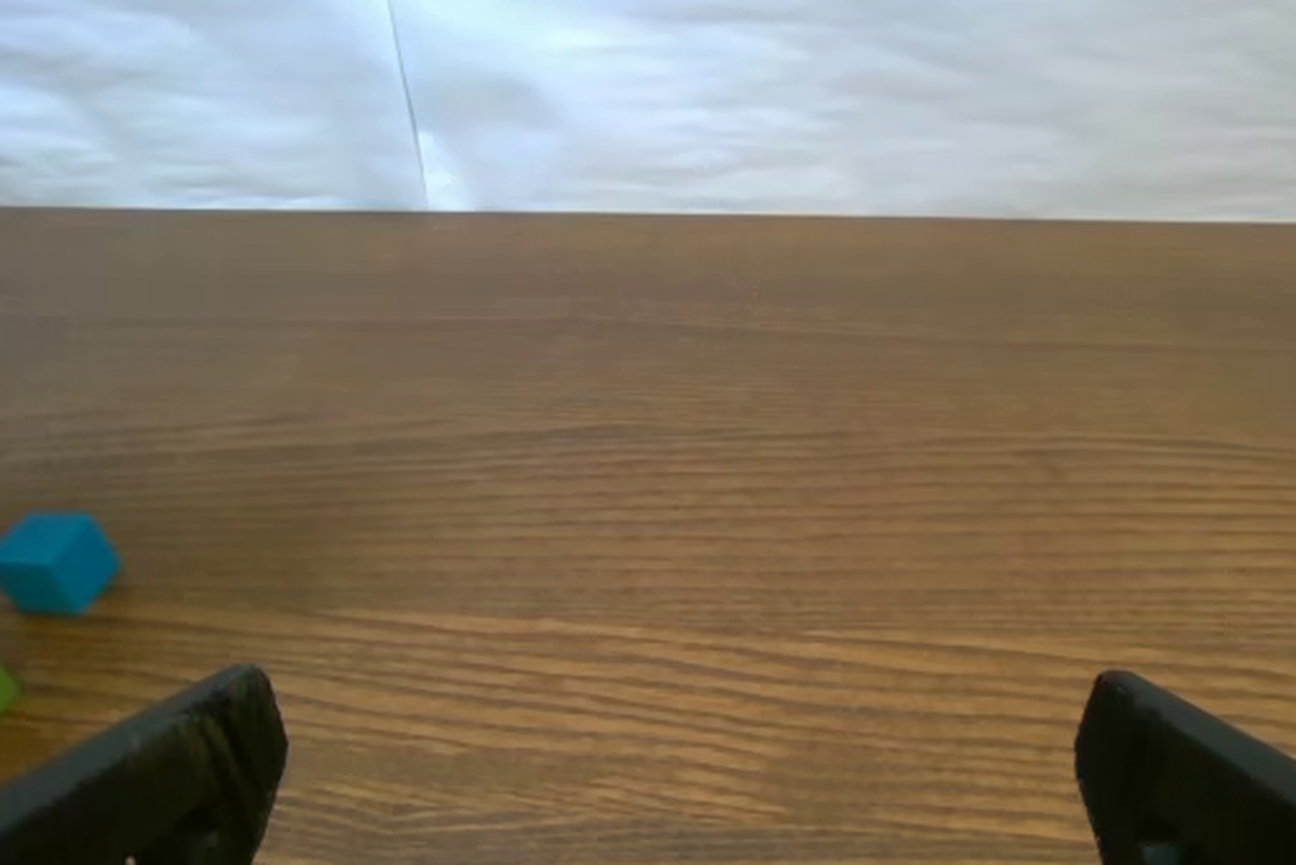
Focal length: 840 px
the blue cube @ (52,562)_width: 41 mm
